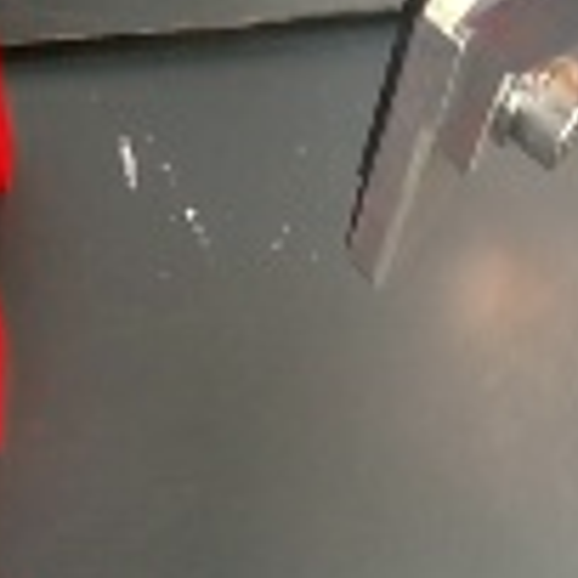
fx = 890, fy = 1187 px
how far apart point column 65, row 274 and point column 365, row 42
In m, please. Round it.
Somewhere around 0.13 m.

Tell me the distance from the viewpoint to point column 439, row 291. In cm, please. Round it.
Depth: 30 cm.

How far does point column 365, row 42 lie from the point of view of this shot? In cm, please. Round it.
Looks like 34 cm.

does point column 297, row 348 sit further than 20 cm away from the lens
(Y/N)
Y

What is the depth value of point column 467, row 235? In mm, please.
I'd estimate 310 mm.

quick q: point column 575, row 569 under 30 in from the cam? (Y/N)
Y

